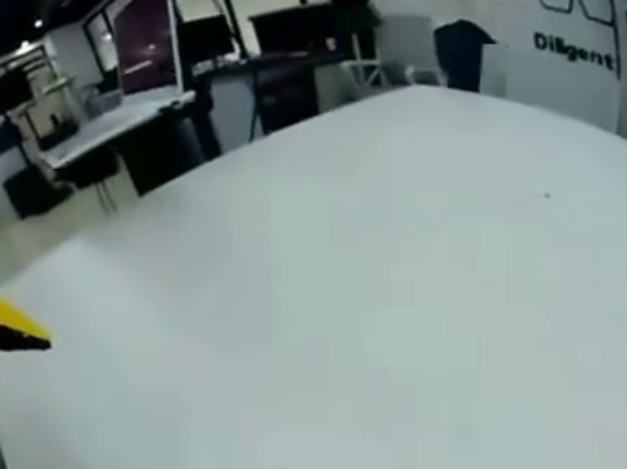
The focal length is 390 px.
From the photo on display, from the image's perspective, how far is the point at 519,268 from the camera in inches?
12.18

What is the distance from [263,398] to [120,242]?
309mm

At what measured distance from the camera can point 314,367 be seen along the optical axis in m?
0.24

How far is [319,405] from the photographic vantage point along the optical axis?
0.21 m

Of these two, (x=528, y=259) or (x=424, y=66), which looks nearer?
(x=528, y=259)

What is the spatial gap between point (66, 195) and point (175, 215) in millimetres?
3323

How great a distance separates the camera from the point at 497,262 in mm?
317

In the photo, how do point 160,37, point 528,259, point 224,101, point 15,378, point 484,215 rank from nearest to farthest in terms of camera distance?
point 15,378, point 528,259, point 484,215, point 160,37, point 224,101

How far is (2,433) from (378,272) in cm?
33.3

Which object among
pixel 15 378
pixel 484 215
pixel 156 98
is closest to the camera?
pixel 15 378

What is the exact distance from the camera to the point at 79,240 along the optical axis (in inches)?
18.12

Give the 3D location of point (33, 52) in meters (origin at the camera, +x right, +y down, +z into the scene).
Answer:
(-3.463, -2.841, 3.925)

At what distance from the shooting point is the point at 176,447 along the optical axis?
18.9 cm

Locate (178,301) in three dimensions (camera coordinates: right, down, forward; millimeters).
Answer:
(-114, 56, 312)

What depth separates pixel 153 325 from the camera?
288 millimetres

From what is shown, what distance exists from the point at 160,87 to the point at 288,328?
1.844 feet

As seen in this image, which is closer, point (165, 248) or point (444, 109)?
point (165, 248)

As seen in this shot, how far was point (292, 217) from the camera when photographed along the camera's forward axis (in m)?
0.42

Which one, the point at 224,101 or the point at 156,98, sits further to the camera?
the point at 224,101

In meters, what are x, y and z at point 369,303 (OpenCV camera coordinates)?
(0.042, 0.050, 0.287)

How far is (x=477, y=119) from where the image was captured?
2.373ft

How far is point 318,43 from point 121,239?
284.0 cm

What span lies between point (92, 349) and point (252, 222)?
0.701 feet
